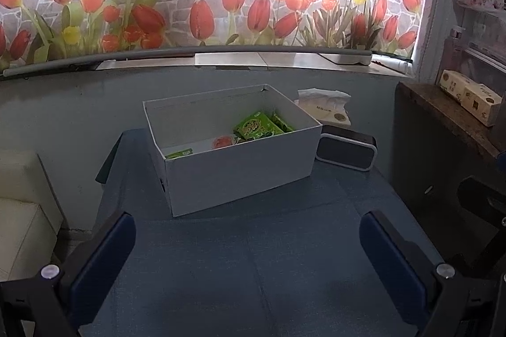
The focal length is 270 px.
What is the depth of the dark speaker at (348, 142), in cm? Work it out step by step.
True size ≈ 8.1 cm
Edge pixels: (343, 166), (351, 130)
Size in the image = √((351 - 343)² + (166 - 130)²) = 37 px
Depth = focal length × true size / size in the image = 270 × 8.1 / 37 = 59.1 cm
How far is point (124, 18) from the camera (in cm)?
56.4
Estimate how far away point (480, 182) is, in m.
0.109
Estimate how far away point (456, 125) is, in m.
0.584
